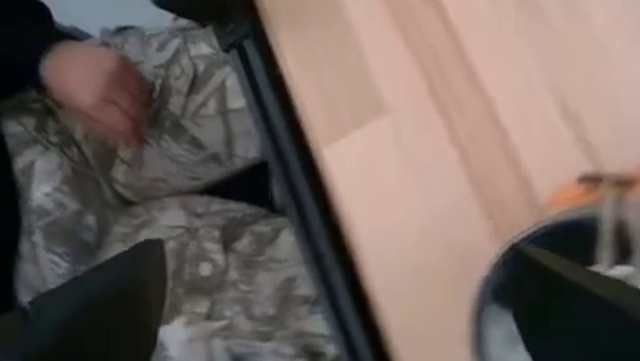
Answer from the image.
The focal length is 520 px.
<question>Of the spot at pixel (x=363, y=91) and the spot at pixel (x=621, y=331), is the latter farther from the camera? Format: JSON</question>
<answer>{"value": false}</answer>
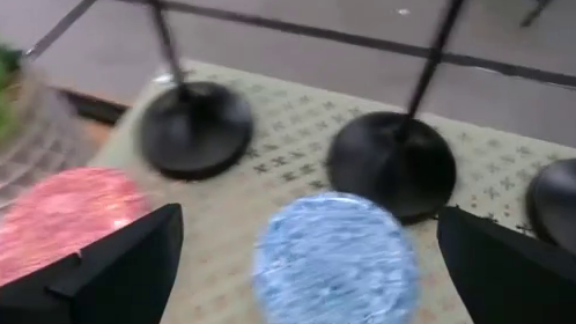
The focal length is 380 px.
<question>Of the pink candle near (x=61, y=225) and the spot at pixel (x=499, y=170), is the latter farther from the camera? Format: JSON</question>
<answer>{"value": true}</answer>
